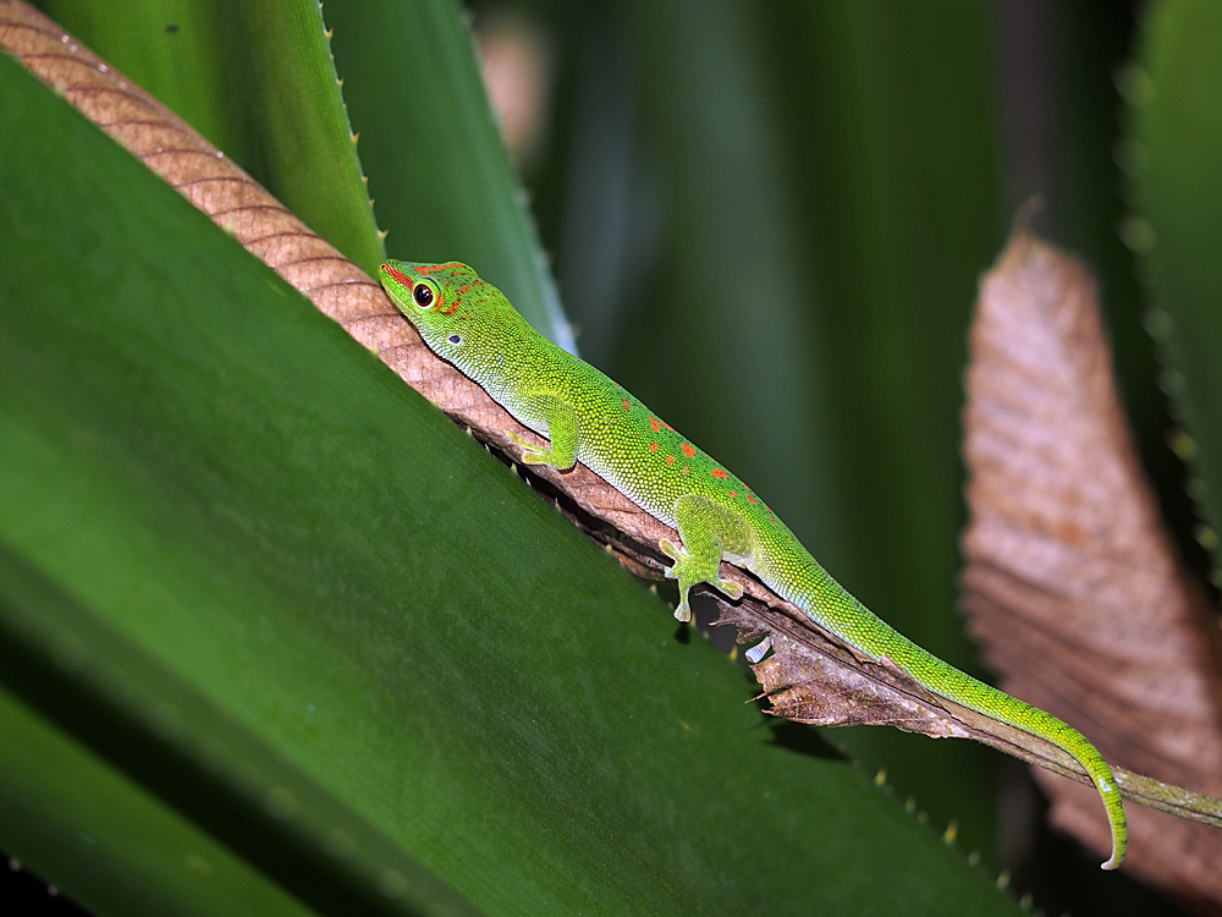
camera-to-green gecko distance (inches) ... 10.5
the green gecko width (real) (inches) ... 1.1
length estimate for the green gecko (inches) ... 8.1
